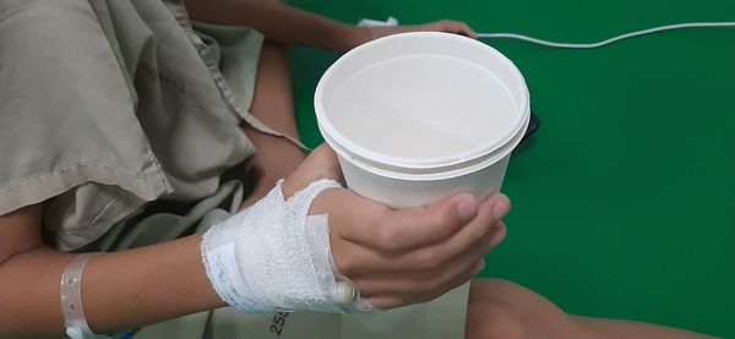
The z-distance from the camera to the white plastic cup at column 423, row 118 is 0.65 m.
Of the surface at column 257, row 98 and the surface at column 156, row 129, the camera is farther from the surface at column 257, row 98.
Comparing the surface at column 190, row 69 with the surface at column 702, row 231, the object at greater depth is the surface at column 702, row 231.
